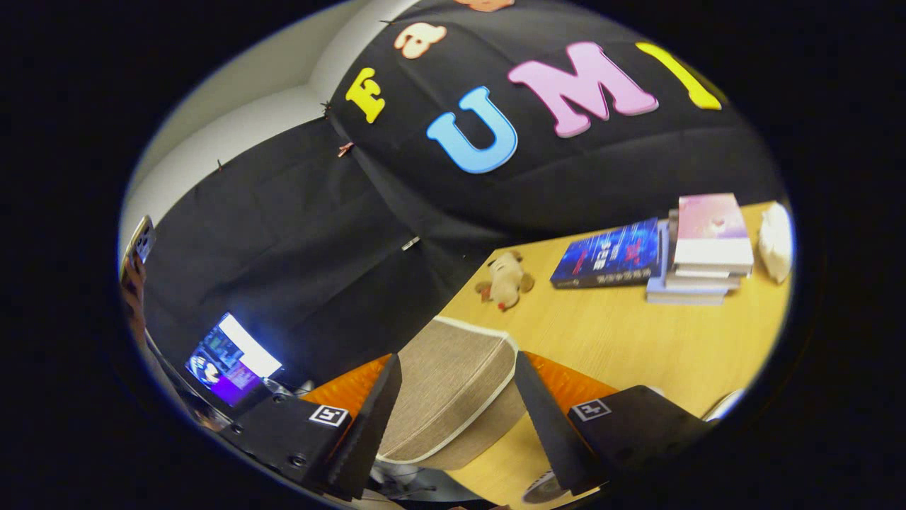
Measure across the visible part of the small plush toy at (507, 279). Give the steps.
Real size ≈ 14.4 cm
Endpoints: (481, 296), (523, 270)
Size in pixels = √((523 − 481)² + (296 − 270)²) = 49 px
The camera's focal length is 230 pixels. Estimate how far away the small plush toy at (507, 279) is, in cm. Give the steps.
Depth = focal length × real size / size in pixels = 230 × 14.4 / 49 = 67.6 cm
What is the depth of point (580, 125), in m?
0.47
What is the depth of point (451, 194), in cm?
97.6
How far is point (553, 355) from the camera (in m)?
0.38
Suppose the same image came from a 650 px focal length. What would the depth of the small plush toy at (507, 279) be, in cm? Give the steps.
Depth = focal length × real size / size in pixels = 650 × 14.4 / 49 = 191.0 cm
